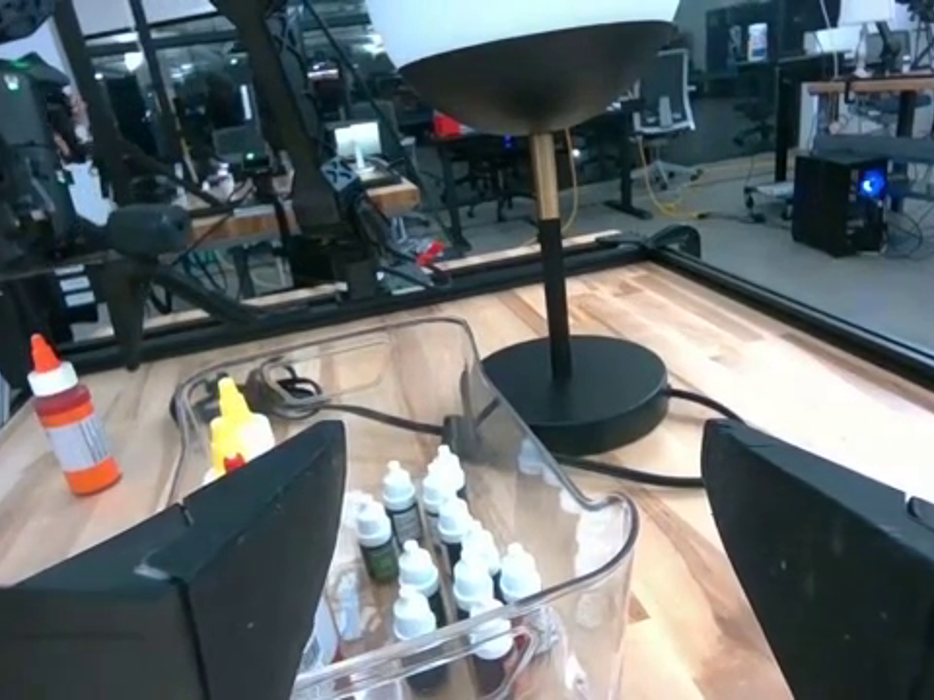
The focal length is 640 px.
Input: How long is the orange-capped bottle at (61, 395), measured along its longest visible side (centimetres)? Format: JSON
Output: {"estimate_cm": 12}
